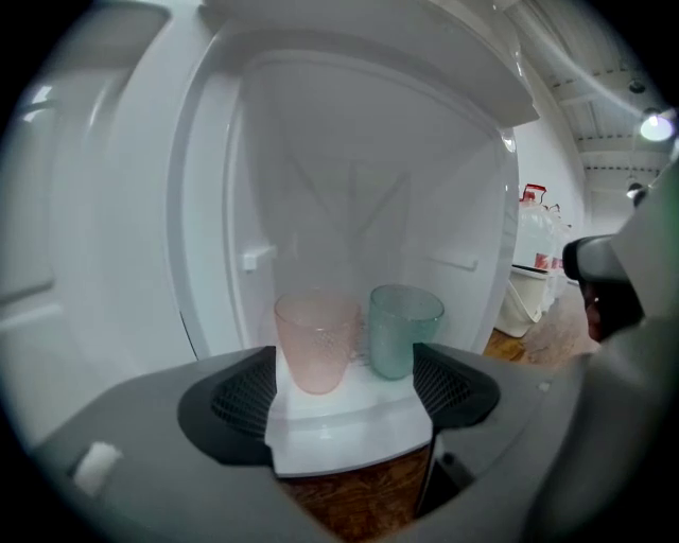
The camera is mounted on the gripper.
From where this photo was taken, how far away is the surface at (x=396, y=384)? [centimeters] 16.8 cm
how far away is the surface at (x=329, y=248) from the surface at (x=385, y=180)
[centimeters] 14.5 cm
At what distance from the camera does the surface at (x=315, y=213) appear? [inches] 9.5 in
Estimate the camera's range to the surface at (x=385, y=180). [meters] 0.234 m
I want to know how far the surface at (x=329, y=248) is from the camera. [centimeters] 25.9 cm
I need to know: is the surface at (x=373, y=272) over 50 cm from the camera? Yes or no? no
